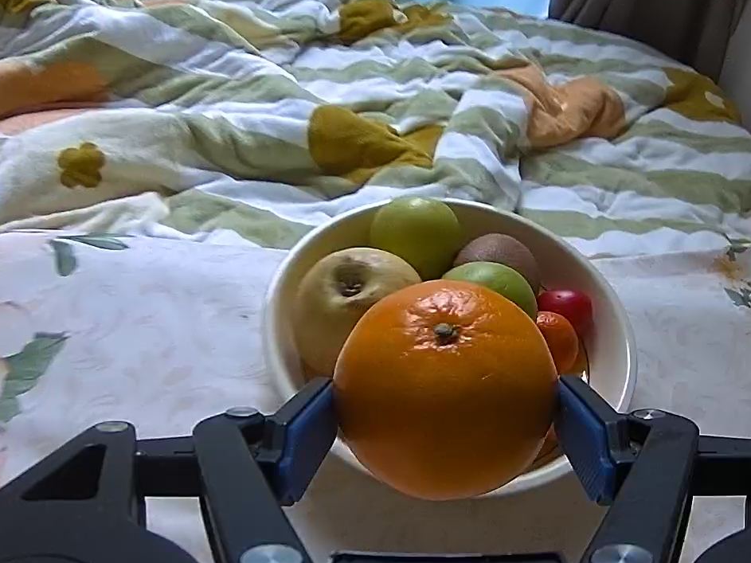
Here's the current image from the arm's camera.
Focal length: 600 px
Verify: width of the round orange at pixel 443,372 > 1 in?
Yes
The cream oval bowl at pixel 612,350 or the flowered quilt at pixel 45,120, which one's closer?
cream oval bowl
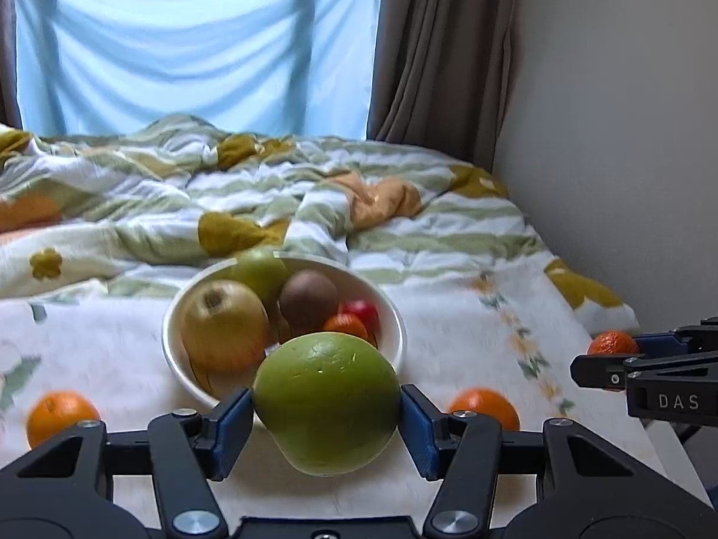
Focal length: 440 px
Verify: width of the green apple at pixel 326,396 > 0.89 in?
Yes
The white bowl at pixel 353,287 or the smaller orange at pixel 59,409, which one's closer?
smaller orange
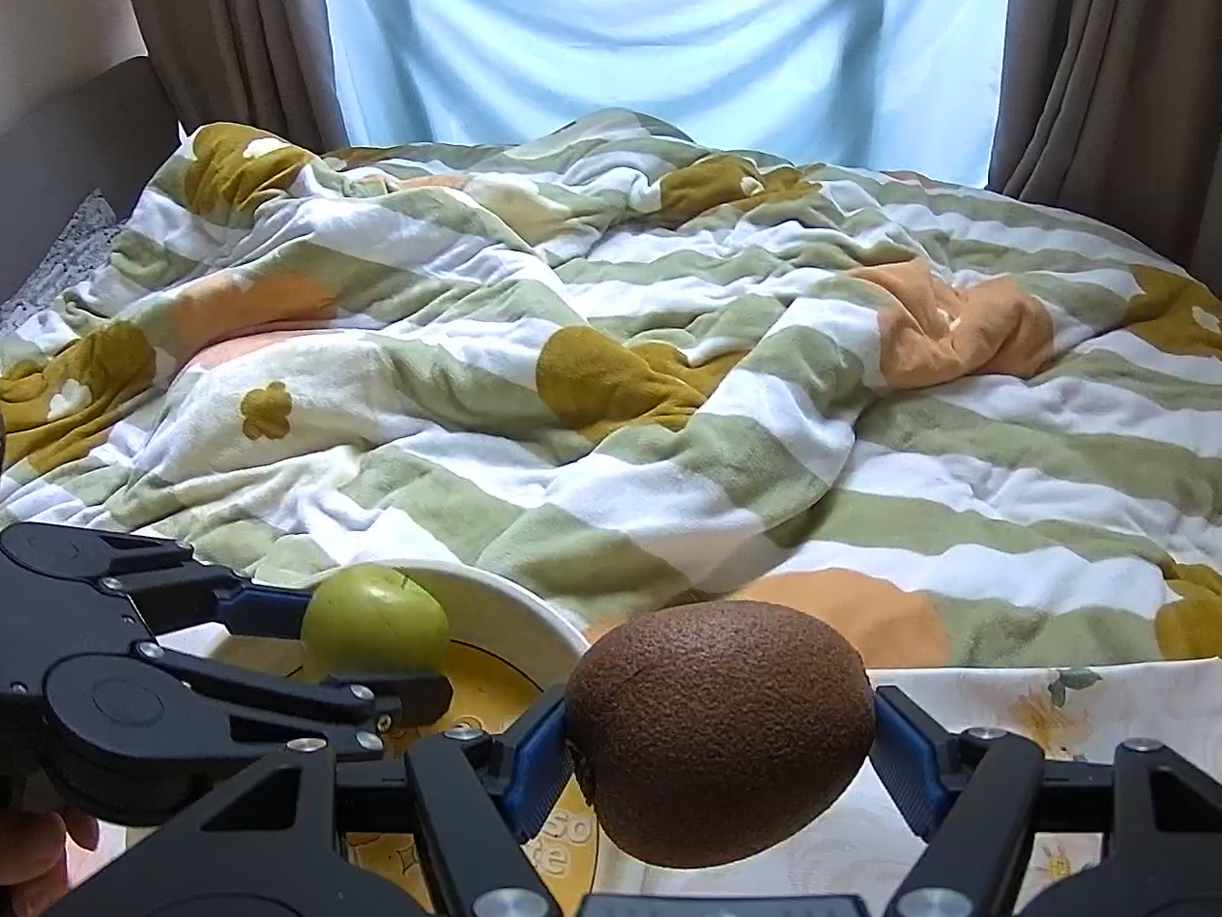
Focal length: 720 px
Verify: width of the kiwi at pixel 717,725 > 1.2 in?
Yes
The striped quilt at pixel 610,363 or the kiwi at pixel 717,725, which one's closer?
kiwi
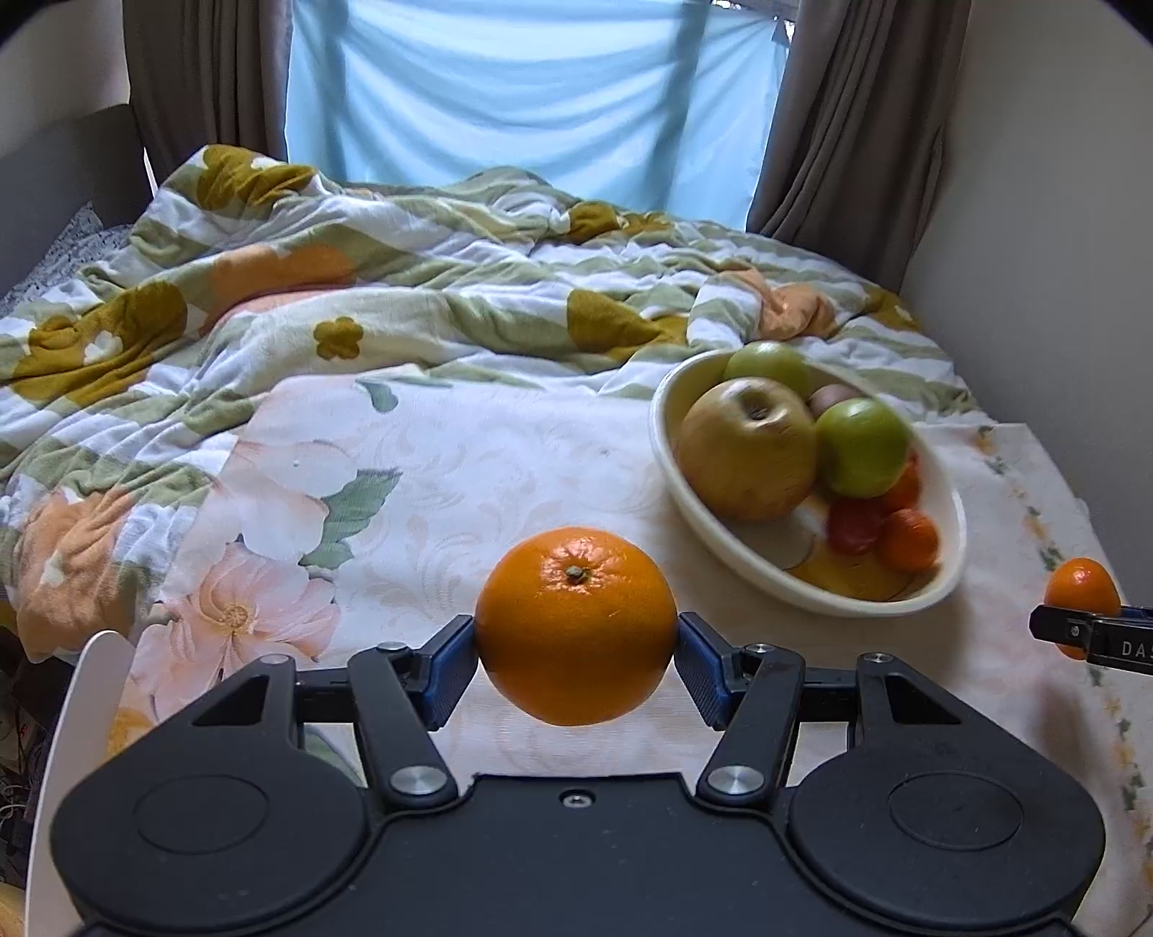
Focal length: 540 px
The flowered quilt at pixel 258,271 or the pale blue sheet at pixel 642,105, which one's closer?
flowered quilt
